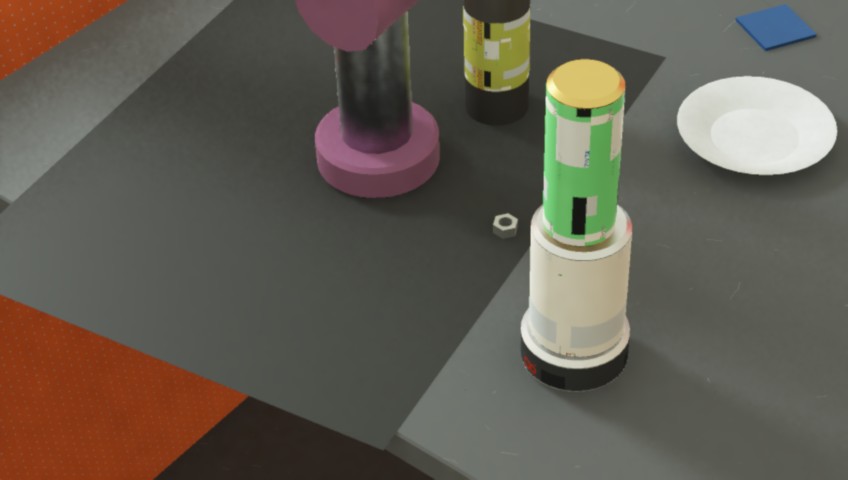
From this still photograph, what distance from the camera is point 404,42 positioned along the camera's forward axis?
135.7 cm

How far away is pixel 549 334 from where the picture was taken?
1.216m

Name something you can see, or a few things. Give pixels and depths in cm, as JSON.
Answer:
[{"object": "nut", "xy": [505, 222], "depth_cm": 139.0}, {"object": "plate", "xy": [757, 125], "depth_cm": 147.8}]

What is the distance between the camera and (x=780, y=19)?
63.03 inches

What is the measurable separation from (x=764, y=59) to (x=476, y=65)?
0.302 meters

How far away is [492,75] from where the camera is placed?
1457 mm

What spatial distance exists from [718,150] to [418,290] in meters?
0.319

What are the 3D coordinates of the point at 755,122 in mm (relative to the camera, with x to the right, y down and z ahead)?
(307, -109, 1481)

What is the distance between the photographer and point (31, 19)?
5.902 ft

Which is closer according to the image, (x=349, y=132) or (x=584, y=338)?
(x=584, y=338)

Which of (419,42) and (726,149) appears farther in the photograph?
(419,42)

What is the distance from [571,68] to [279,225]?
0.398 meters

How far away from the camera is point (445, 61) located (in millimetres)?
1572

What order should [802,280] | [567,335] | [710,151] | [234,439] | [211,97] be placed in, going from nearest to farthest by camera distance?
[567,335], [802,280], [710,151], [211,97], [234,439]

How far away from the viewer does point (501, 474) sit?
3.904 feet

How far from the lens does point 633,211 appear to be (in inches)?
55.18

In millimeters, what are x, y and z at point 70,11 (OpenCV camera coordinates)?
(-407, -263, 1842)

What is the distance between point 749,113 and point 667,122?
77 millimetres
